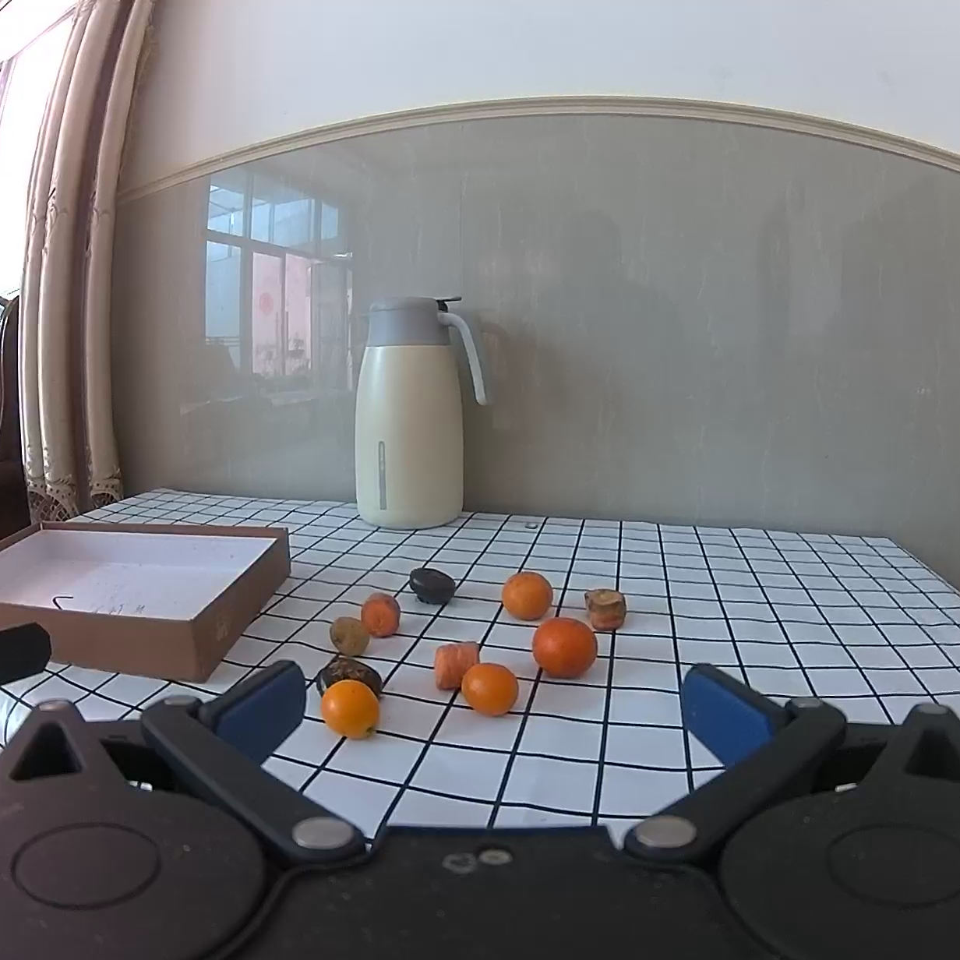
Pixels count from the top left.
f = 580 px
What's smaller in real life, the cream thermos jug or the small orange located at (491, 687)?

small orange

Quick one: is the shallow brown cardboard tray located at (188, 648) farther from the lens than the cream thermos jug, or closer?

closer

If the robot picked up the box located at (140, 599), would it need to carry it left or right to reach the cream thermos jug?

right

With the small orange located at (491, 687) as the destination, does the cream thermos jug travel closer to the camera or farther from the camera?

closer

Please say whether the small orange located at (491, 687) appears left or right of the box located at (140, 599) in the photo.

right

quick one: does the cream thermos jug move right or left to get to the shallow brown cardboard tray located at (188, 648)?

left

